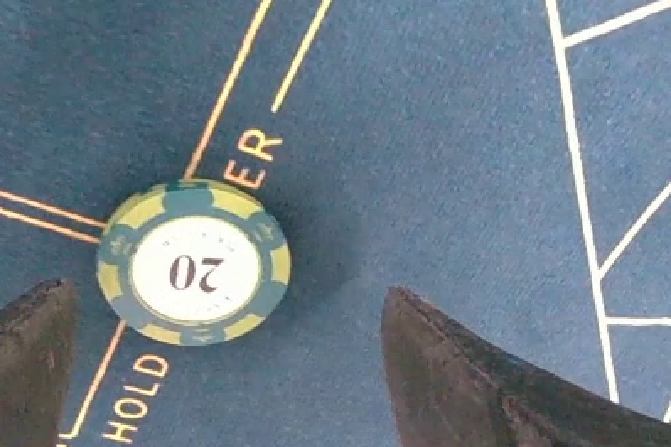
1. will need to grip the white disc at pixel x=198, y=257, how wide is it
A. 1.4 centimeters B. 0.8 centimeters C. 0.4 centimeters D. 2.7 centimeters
D
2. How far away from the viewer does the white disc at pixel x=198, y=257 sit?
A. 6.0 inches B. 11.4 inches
A
